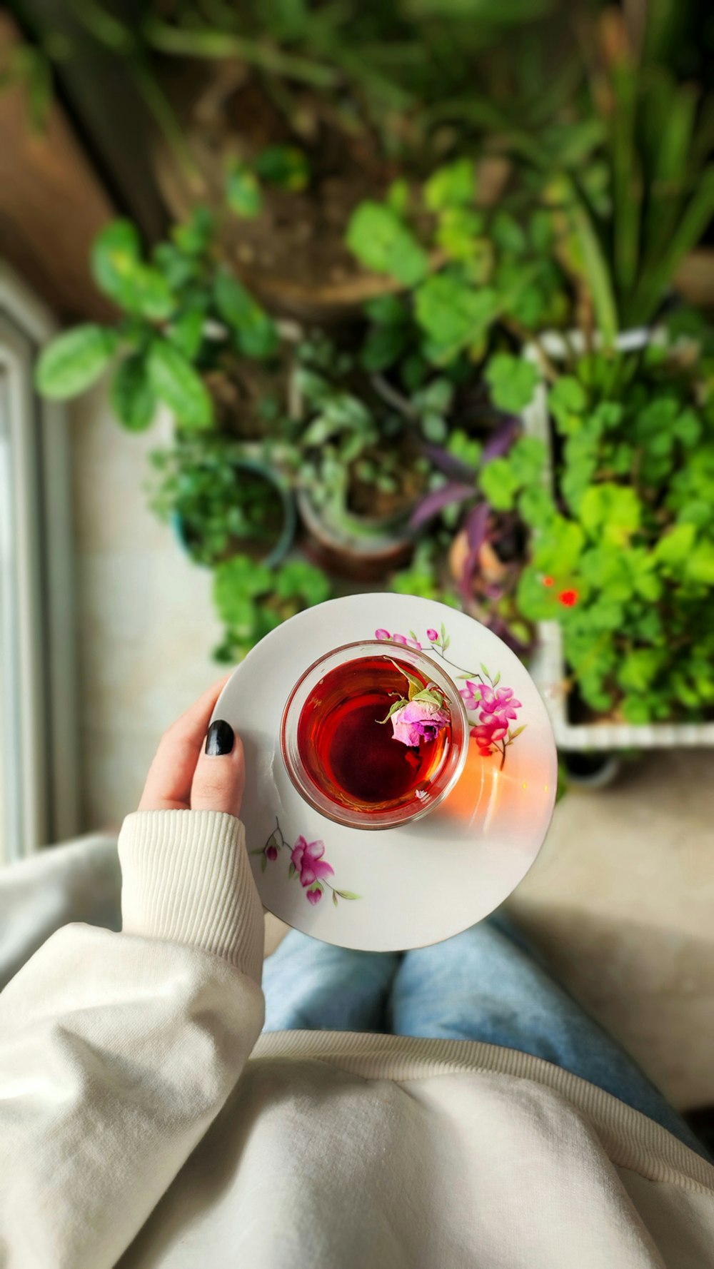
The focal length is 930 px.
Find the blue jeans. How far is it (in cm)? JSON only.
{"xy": [458, 1005], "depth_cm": 59.9}
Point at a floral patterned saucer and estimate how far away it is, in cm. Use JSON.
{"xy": [412, 853], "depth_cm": 46.1}
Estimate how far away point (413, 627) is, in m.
0.46
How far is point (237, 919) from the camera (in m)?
0.44
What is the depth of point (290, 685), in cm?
45.8
